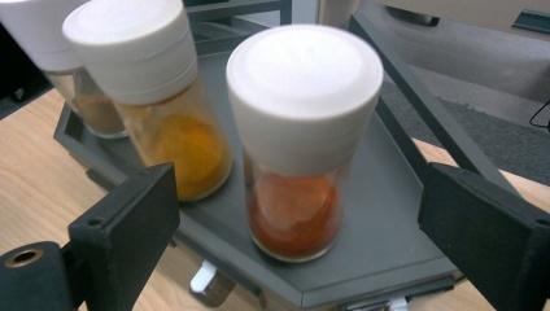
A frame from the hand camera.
> Exceeds 6 centimeters in width: the white lid at pixel (306, 70)?
No
